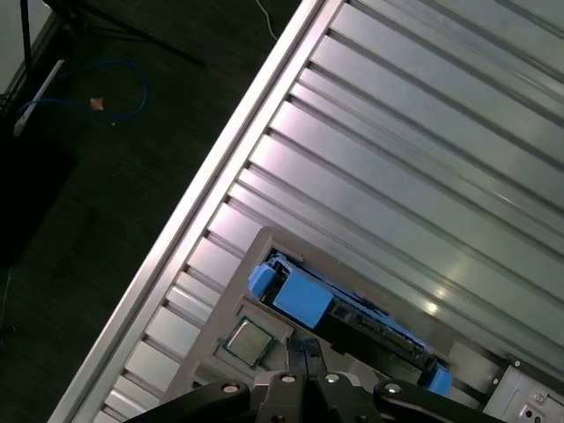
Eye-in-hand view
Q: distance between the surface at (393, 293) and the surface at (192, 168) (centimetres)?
95.4 cm

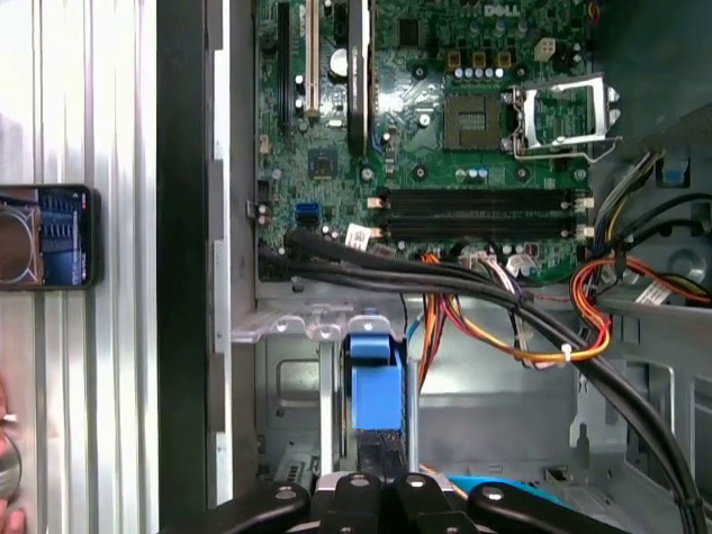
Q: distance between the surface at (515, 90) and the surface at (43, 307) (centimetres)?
39.5 cm

